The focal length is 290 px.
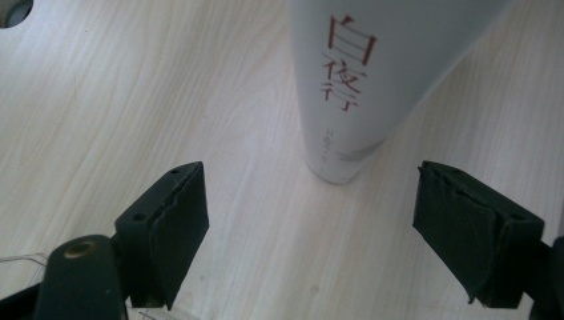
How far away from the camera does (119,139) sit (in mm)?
247

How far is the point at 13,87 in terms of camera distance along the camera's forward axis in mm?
267

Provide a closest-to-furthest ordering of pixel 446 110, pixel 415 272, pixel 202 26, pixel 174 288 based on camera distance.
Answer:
pixel 174 288 < pixel 415 272 < pixel 446 110 < pixel 202 26

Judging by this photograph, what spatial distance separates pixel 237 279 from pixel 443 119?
20.4cm

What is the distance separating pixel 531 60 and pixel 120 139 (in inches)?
13.72

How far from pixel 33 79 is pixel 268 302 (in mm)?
290

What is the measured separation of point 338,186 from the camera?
0.736 feet

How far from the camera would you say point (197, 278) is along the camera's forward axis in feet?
0.717

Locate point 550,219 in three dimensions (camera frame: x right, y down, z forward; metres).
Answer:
(0.195, 0.043, 0.209)

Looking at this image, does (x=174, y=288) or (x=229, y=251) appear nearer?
(x=174, y=288)

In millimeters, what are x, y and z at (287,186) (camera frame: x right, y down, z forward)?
(4, 20, 228)

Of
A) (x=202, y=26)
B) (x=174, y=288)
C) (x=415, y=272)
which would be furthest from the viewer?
(x=202, y=26)

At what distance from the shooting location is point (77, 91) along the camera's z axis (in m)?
0.260

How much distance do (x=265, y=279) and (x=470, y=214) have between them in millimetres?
173

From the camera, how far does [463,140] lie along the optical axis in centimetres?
22.6

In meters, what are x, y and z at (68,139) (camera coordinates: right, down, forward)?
(-0.187, -0.018, 0.251)

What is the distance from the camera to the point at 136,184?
0.780 feet

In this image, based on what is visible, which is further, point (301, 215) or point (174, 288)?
point (301, 215)

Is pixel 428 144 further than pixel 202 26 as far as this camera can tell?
No

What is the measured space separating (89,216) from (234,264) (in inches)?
5.01

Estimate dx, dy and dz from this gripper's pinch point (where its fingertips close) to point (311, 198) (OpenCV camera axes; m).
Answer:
(0.013, 0.022, 0.111)

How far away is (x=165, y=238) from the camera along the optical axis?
0.229ft

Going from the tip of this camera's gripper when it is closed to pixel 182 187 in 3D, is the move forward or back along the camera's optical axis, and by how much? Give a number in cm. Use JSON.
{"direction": "back", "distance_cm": 3.2}

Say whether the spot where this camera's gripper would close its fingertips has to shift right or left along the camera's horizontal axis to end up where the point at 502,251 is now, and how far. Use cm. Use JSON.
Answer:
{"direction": "right", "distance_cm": 3.8}

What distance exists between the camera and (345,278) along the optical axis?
211 mm

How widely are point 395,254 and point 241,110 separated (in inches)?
6.52

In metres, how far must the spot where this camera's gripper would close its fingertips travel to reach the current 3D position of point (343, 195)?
0.118
